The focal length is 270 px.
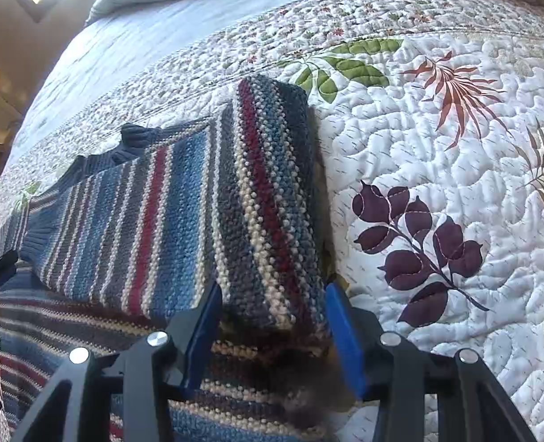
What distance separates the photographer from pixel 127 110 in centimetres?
34.0

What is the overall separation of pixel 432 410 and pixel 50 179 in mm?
579

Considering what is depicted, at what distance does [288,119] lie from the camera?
6.25 inches

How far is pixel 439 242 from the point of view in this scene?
13.3 centimetres

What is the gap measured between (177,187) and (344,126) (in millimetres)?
129

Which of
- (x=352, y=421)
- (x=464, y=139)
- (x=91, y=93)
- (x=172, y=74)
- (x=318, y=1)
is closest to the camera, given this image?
(x=352, y=421)

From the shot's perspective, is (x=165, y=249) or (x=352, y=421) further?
(x=165, y=249)

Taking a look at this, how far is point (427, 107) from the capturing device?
16.7 cm

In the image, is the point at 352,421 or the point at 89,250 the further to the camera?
the point at 89,250

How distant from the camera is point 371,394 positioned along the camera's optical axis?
62 millimetres

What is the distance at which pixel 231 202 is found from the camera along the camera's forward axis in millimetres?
140

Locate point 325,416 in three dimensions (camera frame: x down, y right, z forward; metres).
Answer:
(0.104, 0.028, 0.116)

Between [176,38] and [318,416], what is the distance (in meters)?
0.568

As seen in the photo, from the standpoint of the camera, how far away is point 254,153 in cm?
14.5

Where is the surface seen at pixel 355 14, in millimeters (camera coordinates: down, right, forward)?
(-238, 95, 239)

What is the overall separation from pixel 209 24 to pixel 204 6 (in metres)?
0.149

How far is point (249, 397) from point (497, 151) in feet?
0.719

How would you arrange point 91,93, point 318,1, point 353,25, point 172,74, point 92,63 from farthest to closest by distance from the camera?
point 92,63
point 91,93
point 172,74
point 318,1
point 353,25

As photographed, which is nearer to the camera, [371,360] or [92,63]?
[371,360]

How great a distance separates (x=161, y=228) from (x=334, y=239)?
0.376 feet

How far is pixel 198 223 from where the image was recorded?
160 mm

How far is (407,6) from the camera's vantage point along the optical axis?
0.706 feet

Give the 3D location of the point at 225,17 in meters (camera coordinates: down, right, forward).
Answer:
(-0.349, -0.080, 0.370)
